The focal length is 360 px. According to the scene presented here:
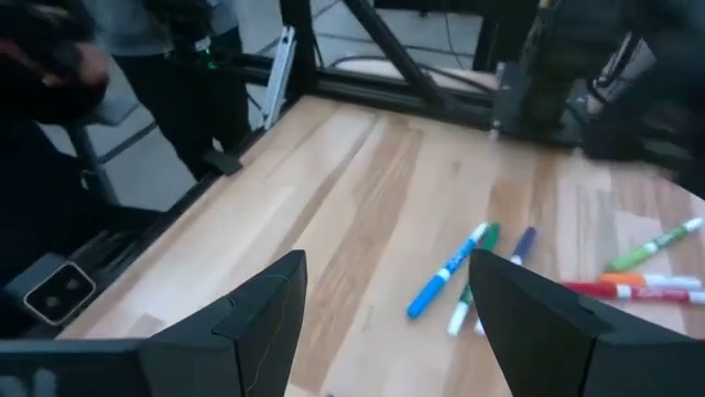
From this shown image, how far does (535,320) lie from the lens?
0.073 metres

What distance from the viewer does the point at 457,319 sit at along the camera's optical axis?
301 millimetres

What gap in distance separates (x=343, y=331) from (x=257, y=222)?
16.0 cm

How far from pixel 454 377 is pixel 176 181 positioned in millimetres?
1686

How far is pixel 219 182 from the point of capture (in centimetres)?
44.5

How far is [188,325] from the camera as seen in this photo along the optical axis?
6.2 centimetres

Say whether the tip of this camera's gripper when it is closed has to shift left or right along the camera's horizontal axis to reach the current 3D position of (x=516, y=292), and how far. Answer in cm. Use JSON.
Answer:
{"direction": "right", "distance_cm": 2.6}

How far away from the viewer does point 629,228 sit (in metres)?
0.375

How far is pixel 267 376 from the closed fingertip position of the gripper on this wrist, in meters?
0.049

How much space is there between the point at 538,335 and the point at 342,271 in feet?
0.929

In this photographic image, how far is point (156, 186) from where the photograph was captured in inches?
65.13

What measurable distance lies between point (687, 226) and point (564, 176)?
125 millimetres

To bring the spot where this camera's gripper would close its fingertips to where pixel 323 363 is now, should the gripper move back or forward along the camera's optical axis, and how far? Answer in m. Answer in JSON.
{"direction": "forward", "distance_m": 0.177}

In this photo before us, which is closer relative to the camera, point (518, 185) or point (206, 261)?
point (206, 261)

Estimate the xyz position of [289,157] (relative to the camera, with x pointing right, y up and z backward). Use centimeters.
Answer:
(-8.6, 5.7, -47.8)

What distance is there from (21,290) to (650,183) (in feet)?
2.115

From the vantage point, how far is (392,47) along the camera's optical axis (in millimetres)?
487

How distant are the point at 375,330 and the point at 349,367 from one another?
3.8 cm

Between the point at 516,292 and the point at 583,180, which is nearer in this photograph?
the point at 516,292

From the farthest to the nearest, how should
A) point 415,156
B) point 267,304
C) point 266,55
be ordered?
point 266,55
point 415,156
point 267,304

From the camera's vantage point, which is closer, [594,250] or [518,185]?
[594,250]

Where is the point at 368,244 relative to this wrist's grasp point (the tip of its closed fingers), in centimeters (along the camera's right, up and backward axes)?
(0.5, -2.8, -26.2)

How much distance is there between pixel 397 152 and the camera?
0.478m

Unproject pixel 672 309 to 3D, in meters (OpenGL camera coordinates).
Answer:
(0.280, -0.096, -0.310)

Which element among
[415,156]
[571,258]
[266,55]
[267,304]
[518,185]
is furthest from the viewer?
[266,55]

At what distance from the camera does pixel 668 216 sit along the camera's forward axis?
15.18 inches

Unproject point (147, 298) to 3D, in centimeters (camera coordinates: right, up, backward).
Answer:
(-19.3, -9.2, -33.1)
